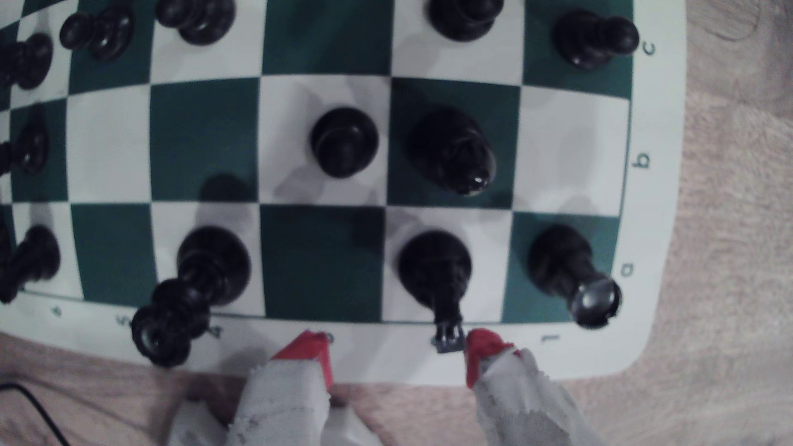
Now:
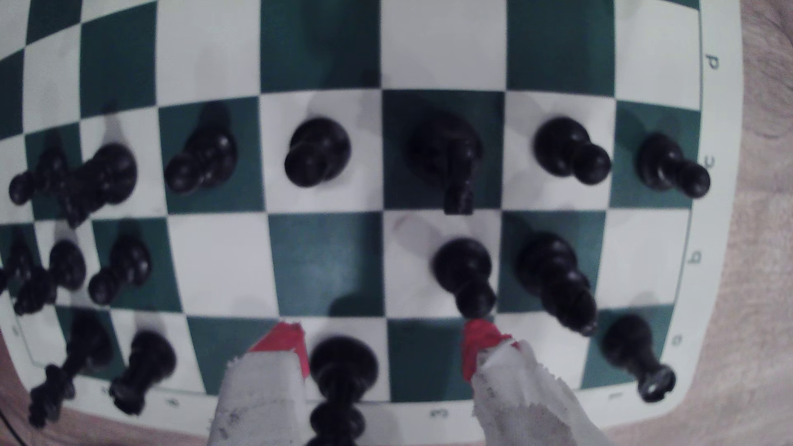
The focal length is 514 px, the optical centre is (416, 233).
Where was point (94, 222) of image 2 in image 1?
[12, 112]
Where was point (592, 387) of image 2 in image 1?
[517, 322]
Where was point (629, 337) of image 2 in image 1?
[558, 247]
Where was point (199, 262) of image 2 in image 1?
[87, 143]
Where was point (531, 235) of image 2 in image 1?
[426, 108]
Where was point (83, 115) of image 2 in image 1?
[23, 13]
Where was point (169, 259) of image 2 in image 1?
[63, 142]
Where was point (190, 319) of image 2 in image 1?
[74, 208]
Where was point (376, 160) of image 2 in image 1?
[257, 22]
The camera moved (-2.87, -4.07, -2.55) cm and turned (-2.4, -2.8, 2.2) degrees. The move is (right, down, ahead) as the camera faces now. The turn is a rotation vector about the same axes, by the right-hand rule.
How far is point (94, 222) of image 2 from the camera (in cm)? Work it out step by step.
Same point in image 1: (12, 112)
Lens distortion: too large to triangulate
Depth by eye ≈ 15.1 cm
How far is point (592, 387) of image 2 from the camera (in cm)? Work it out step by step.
Same point in image 1: (517, 322)
Lens distortion: too large to triangulate
Depth by eye ≈ 18.3 cm
